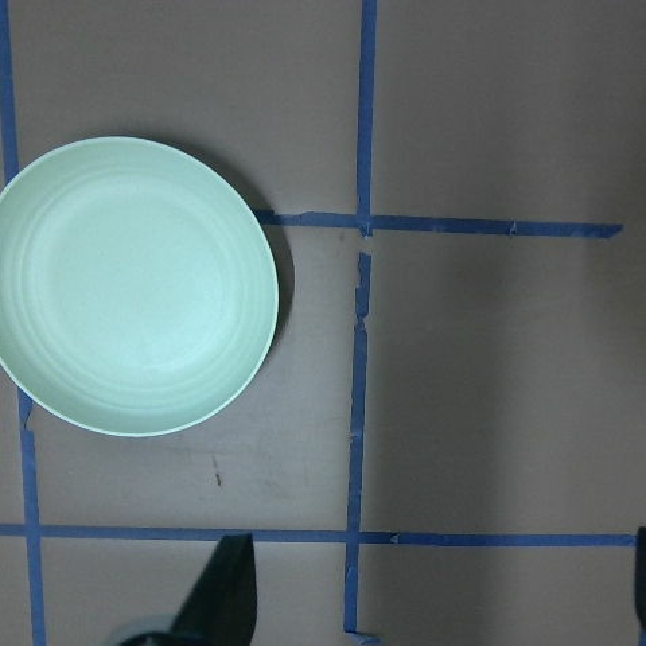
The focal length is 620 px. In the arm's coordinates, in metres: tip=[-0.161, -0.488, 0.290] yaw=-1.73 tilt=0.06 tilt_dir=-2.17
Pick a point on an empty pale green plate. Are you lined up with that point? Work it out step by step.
Empty pale green plate: at (127, 285)
Where the gripper would land: (391, 347)
Gap right in the picture ~ -0.185 m
Gap up in the picture ~ 0.051 m
Picture right, in the arm's axes = (cos(yaw), sin(yaw)) = (cos(-1.73), sin(-1.73)) = (-0.159, -0.987)
Picture up, in the arm's axes = (-sin(yaw), cos(yaw)) = (0.987, -0.159)
Move = gap right * picture right + gap up * picture up = -0.185 * (-0.159, -0.987) + 0.051 * (0.987, -0.159) = (0.080, 0.174) m
New position = tip + move = (-0.161, -0.488) + (0.080, 0.174) = (-0.081, -0.314) m
Length of the move = sqrt(0.080**2 + 0.174**2) = 0.192 m
Lined up (within 0.02 m)? 0.192 >= 0.02, so no
